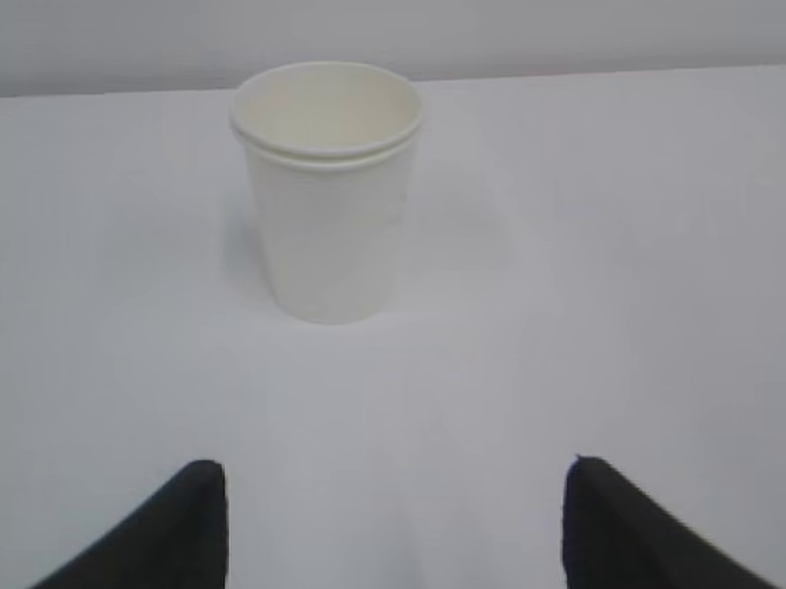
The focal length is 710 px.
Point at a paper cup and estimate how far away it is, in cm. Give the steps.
Position in the image: (327, 131)
Edge pixels: (292, 314), (335, 63)
Span in the image = sqrt((335 - 292)^2 + (314 - 63)^2) = 255 px
Physical span: about 10.4 cm
Depth = focal length * physical span / span in the image = 710 * 10.4 / 255 = 29.0 cm
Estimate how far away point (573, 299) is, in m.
0.322
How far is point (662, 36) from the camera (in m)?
0.531
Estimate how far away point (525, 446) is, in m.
0.258
